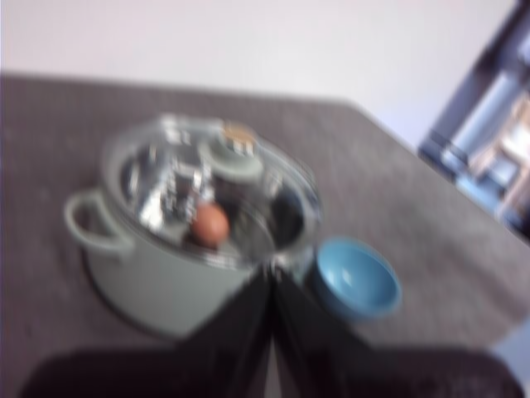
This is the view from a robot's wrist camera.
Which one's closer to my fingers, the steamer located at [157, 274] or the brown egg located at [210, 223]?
the steamer
